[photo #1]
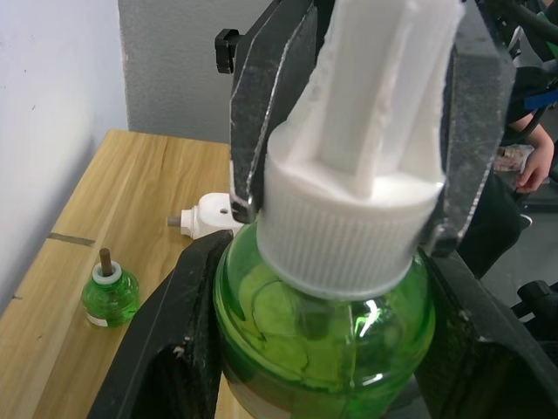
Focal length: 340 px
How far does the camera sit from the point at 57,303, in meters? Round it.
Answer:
0.29 meters
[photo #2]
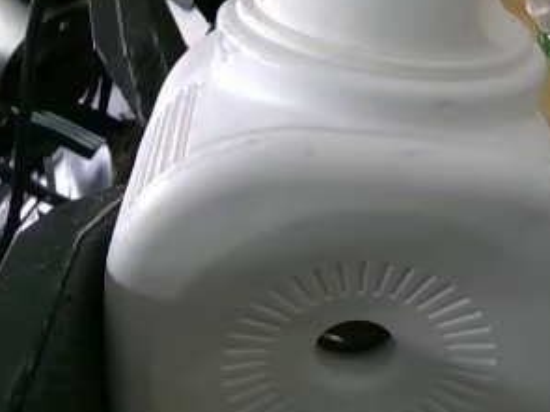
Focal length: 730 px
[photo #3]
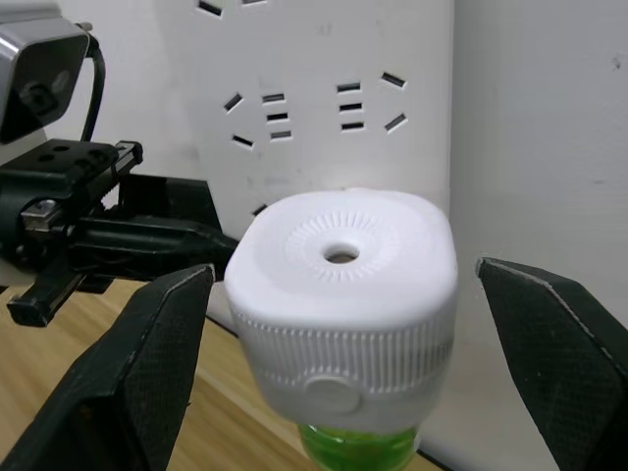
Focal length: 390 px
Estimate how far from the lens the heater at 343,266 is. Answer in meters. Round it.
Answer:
0.09 meters
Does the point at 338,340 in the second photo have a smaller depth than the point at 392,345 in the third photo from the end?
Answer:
no
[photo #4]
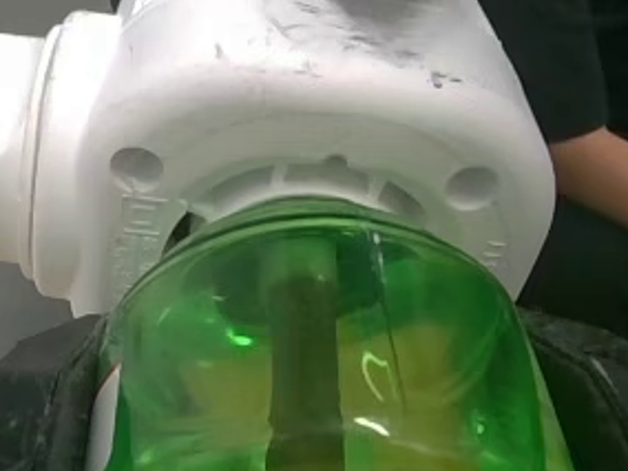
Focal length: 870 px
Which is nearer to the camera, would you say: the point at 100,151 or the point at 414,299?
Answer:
the point at 414,299
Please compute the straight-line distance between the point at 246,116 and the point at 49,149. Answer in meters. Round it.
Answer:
0.03 meters
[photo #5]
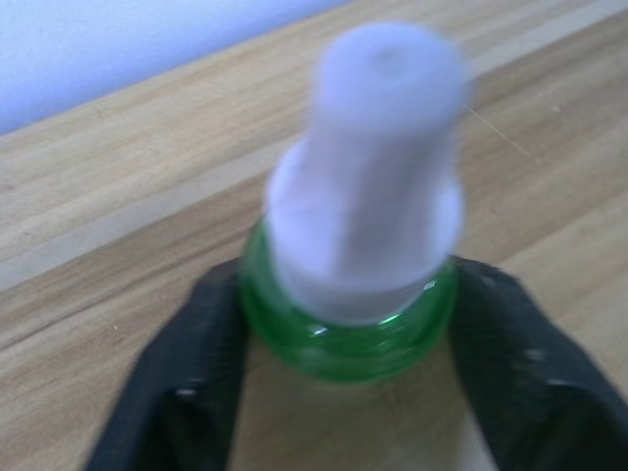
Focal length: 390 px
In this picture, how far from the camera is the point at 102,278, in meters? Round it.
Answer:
0.11 meters
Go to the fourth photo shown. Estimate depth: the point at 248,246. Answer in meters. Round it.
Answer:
0.08 meters
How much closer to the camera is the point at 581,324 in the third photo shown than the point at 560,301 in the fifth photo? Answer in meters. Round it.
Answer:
0.03 meters
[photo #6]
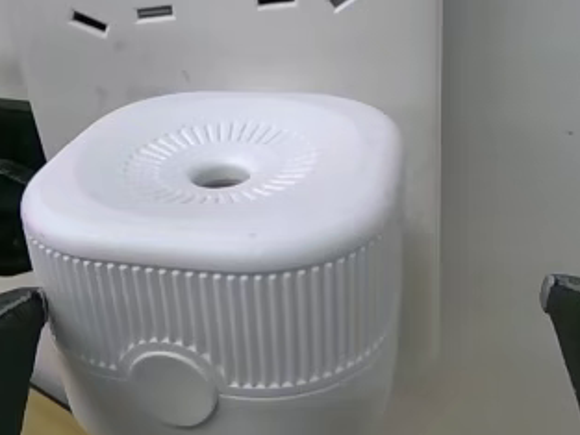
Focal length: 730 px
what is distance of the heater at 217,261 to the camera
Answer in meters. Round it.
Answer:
0.09 meters
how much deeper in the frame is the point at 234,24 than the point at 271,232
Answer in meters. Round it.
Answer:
0.04 meters
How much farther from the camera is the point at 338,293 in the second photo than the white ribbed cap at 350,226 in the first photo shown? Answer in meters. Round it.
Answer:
0.03 meters
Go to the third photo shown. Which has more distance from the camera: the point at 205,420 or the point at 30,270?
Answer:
the point at 205,420
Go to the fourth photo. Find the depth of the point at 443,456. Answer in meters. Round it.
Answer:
0.07 meters
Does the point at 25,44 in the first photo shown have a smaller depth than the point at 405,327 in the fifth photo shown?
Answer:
no
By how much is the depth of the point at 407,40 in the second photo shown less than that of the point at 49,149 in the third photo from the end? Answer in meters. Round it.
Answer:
0.04 meters
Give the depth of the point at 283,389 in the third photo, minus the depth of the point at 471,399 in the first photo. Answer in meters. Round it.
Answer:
0.03 meters
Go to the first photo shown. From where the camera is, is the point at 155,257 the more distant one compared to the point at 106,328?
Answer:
yes
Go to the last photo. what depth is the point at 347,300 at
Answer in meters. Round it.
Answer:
0.10 meters
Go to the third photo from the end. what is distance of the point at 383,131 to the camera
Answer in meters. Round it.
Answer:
0.09 meters
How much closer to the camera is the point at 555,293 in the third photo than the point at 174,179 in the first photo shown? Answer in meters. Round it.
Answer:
0.36 meters
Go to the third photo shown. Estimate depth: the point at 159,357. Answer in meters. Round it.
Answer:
0.07 meters
